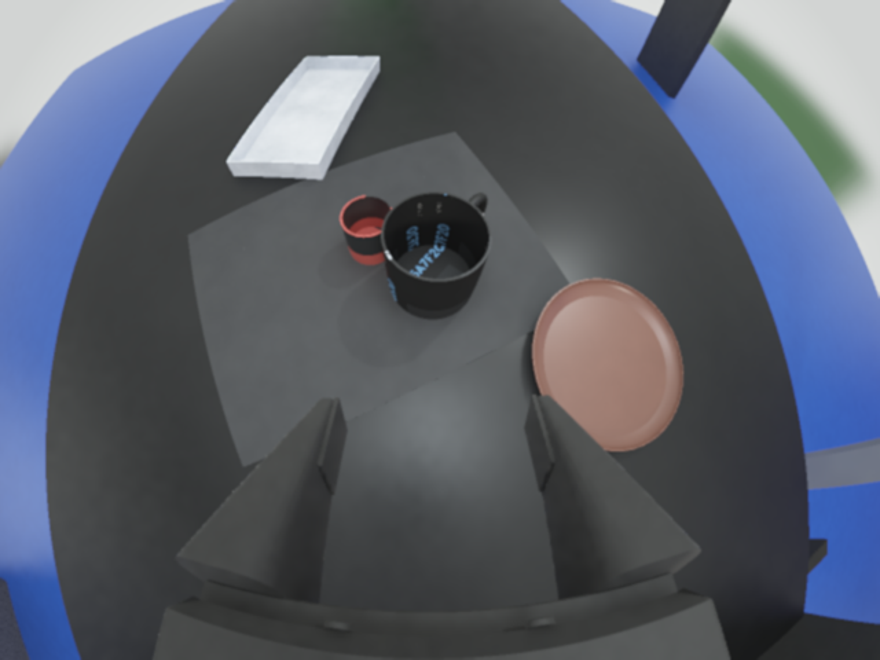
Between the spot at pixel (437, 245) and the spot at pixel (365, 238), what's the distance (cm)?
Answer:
About 8.5 cm
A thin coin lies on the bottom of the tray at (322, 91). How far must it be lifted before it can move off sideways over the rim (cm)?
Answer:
About 2.5 cm
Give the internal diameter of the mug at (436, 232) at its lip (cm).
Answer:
About 8.4 cm
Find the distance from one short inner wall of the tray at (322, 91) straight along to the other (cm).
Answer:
About 26.7 cm
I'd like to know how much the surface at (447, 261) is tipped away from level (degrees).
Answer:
About 0 degrees
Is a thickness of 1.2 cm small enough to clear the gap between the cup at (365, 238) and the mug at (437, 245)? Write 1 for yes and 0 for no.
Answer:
0
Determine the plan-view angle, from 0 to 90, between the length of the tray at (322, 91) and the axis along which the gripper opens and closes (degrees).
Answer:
About 80 degrees
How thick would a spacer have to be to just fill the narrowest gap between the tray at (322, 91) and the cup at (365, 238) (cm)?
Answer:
About 9.6 cm
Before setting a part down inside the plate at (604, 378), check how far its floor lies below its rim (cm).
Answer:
About 1.2 cm
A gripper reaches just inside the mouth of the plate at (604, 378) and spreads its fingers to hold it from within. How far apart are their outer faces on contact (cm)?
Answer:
About 17.4 cm
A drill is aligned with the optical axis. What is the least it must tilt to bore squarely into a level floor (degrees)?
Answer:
About 21 degrees
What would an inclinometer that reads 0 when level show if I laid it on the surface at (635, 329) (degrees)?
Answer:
About 0 degrees
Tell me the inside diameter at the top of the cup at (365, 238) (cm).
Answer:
About 4.6 cm
